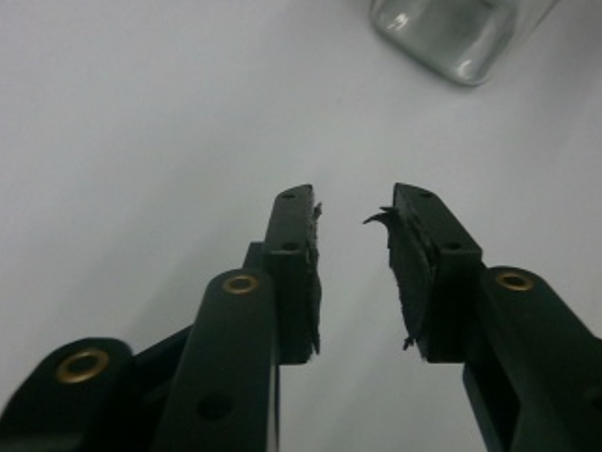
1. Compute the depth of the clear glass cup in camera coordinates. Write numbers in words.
twenty-one centimetres
